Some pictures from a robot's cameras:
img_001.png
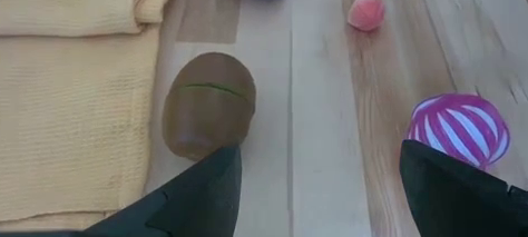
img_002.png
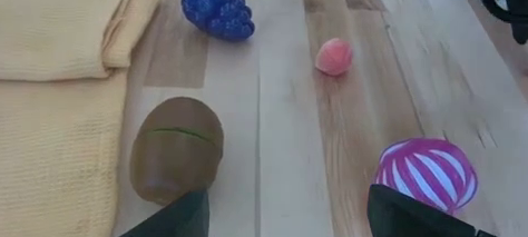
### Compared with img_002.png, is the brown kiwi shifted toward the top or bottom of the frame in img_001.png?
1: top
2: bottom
1

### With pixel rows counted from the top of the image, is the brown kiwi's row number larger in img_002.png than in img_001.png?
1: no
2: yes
2

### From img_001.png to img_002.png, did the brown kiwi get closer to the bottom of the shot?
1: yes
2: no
1

